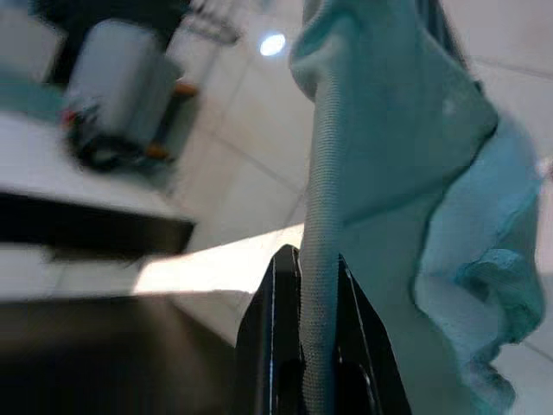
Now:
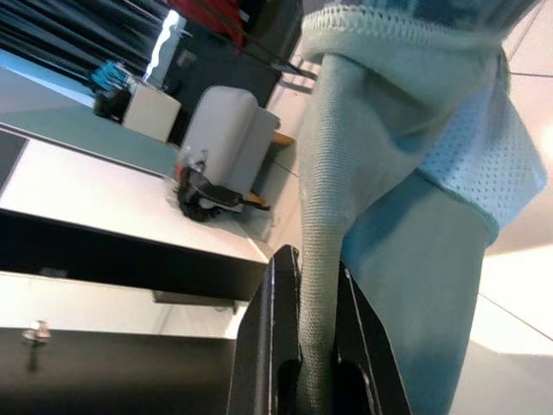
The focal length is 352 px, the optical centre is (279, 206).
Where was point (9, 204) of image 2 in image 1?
out of view
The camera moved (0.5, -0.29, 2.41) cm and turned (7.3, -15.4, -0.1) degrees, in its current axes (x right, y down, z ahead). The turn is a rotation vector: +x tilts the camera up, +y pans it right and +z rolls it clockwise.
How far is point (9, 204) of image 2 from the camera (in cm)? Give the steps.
Same point in image 1: out of view, so can't triangulate
Depth by eye ≈ 95.1 cm
